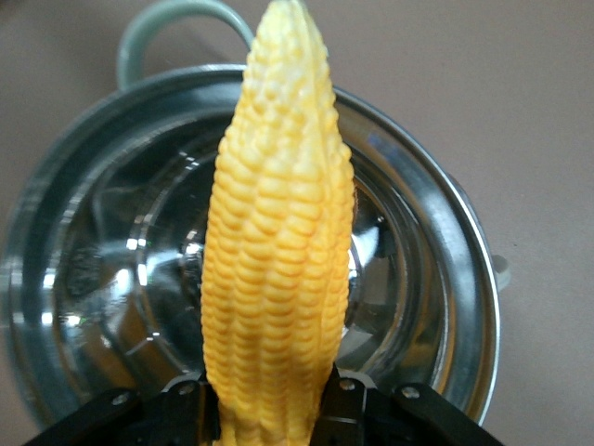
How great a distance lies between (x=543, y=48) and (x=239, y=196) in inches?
10.85

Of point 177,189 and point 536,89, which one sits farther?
point 536,89

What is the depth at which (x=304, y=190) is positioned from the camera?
3.74 inches

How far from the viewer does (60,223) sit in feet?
0.59

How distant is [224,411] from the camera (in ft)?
0.40

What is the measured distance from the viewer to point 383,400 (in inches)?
4.49

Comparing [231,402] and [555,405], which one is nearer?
[231,402]

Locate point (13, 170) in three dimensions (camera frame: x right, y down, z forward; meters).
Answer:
(-0.265, -0.050, 0.329)

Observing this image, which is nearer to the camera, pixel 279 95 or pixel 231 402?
pixel 279 95

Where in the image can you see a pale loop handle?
[164,13]

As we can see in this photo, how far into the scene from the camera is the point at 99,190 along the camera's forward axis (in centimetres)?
18.9

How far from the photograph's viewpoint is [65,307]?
0.19 m

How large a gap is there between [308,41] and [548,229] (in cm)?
26.1

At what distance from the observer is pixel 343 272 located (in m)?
0.11

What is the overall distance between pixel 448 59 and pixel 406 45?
3.3 centimetres

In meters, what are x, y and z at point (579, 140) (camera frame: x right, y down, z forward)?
(0.204, -0.061, 0.258)

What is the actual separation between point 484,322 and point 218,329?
0.11 meters

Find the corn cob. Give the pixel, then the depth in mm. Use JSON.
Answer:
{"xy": [278, 231], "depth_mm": 98}

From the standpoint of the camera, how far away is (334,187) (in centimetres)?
10.0
